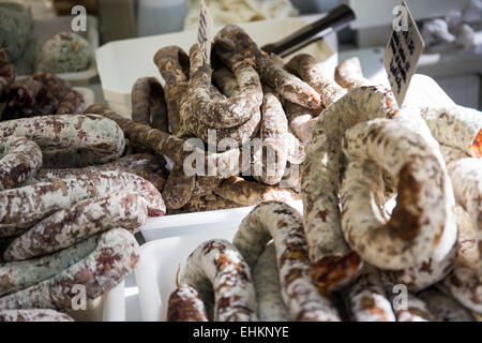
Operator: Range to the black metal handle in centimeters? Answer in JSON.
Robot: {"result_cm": 119.5}
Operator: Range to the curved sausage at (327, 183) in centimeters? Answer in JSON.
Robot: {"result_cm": 76.3}
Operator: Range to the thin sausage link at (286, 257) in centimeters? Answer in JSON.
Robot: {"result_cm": 73.9}
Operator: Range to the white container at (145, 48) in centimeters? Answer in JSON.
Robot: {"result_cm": 132.8}
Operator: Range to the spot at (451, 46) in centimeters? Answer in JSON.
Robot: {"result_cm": 137.5}
